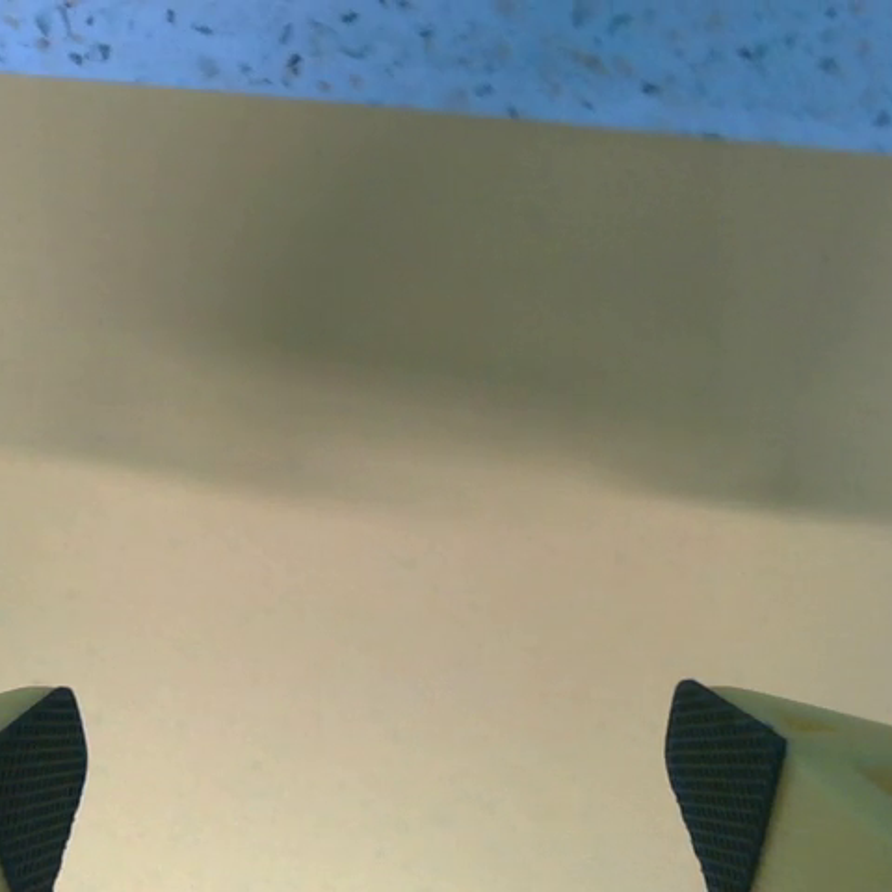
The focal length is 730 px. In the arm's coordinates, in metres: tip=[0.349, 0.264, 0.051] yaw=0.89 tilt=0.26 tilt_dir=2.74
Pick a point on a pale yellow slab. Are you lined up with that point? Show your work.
Pale yellow slab: at (367, 445)
Going straight down, the gripper lands at: (392, 597)
Offset right in the image ≈ -0.004 m
Offset up in the image ≈ 0.029 m
Image right, in the arm's axes = (cos(yaw), sin(yaw)) = (cos(0.89), sin(0.89)) = (0.629, 0.777)
Image up, in the arm's axes = (-sin(yaw), cos(yaw)) = (-0.777, 0.629)
Move = offset right × image right + offset up × image up = -0.004 × (0.629, 0.777) + 0.029 × (-0.777, 0.629) = (-0.025, 0.015) m
Goal = tip + move = (0.349, 0.264) + (-0.025, 0.015) = (0.324, 0.279) m
Distance to move = √((-0.025)² + 0.015²) = 0.029 m
Lined up (within 0.02 m)? 0.029 ≥ 0.02, so no
